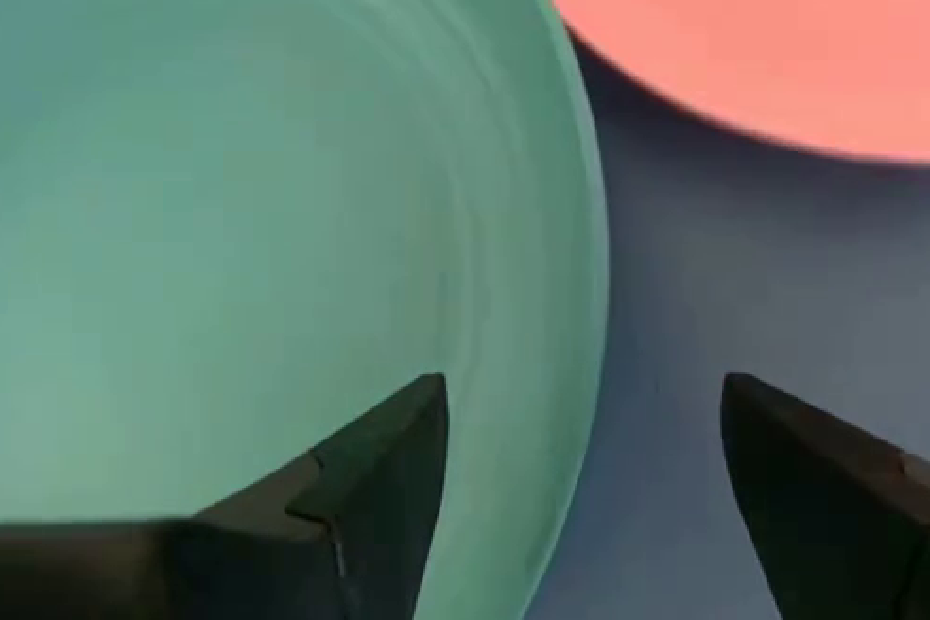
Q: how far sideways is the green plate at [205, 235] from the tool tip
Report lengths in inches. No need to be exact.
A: left: 4 in
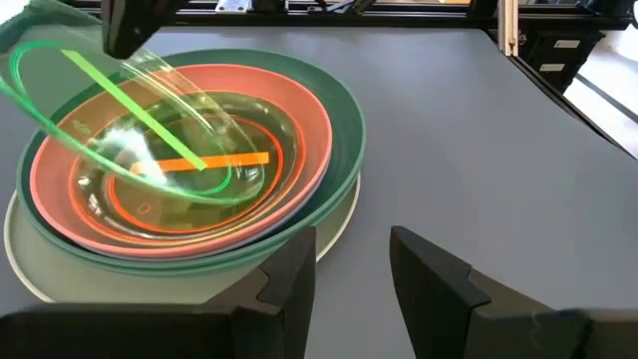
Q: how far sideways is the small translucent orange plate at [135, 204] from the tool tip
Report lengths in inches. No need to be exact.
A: left: 5 in
